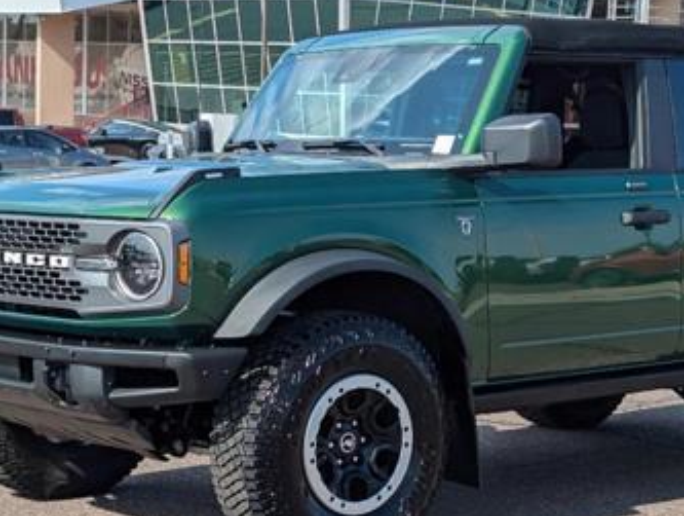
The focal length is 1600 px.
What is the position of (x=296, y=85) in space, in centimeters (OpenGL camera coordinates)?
(-21, 79, -740)

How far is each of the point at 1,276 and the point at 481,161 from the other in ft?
6.20

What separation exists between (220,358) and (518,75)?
1.90 metres

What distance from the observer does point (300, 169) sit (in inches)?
235

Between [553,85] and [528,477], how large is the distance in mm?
1980

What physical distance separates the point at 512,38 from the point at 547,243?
87 cm

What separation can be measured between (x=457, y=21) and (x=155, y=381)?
7.53 feet

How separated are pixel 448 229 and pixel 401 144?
56 centimetres

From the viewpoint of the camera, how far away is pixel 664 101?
23.5 ft

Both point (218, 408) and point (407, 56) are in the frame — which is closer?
point (218, 408)

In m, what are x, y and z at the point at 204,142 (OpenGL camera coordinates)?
(-0.66, 0.55, -7.80)

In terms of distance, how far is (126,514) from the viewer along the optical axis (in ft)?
22.4

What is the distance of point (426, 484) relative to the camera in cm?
602

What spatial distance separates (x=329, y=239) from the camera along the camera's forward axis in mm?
5824

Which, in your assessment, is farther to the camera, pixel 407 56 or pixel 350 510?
pixel 407 56

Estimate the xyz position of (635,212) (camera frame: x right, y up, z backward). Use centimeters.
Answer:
(126, 20, -682)

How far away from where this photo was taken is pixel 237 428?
566 cm

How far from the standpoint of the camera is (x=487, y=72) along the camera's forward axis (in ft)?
21.6

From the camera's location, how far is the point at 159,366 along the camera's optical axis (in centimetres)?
549

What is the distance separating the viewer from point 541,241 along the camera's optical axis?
21.2 feet
